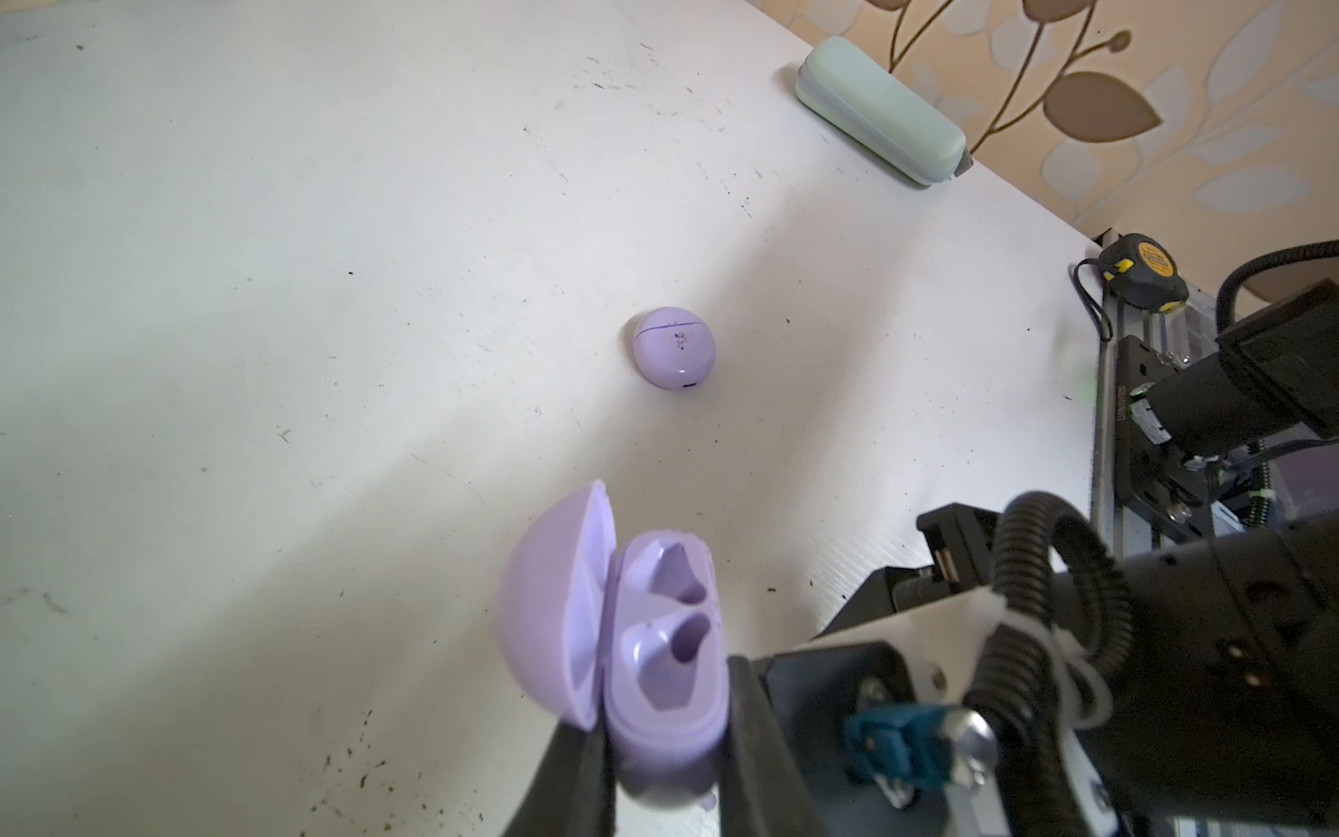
Width-wise, the lavender charging case @ <607, 617> comes in at 4.5 cm.
In camera coordinates, the lavender charging case @ <607, 617> has a depth of 8.7 cm.
